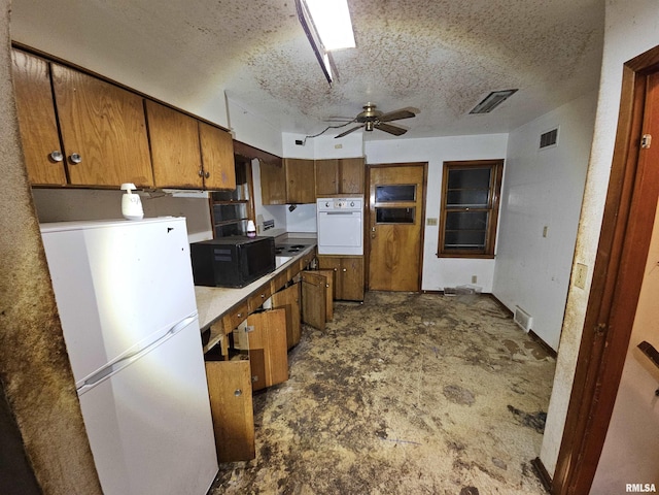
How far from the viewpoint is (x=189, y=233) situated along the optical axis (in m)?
2.03

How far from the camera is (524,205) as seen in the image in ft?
9.52

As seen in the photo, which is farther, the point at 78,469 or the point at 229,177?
the point at 229,177

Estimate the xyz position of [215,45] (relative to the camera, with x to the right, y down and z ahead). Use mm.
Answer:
(-641, -1135, 1404)

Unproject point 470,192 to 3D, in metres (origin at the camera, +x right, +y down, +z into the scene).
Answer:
(2.07, -0.81, 3.67)

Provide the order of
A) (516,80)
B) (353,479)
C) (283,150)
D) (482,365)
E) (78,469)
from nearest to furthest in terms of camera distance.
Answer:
(78,469)
(353,479)
(516,80)
(482,365)
(283,150)

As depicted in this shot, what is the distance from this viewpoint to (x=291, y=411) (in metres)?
1.76

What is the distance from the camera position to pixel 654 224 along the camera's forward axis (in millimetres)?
935

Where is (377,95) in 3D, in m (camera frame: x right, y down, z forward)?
(0.40, -1.27, 2.08)

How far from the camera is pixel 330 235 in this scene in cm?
341

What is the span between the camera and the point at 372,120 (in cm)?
222

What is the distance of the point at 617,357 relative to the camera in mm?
1002

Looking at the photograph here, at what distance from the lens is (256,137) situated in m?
2.52

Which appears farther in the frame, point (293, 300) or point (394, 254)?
point (394, 254)

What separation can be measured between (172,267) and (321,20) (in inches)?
48.2

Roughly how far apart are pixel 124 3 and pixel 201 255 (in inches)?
53.8

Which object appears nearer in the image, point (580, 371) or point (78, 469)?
point (78, 469)

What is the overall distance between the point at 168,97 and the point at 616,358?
8.31 ft

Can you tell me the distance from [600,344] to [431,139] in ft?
10.4

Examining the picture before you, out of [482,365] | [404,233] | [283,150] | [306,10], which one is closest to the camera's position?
[306,10]

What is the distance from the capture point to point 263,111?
8.03 ft

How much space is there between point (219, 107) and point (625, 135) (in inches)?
89.0

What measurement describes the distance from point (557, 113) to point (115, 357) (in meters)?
3.65
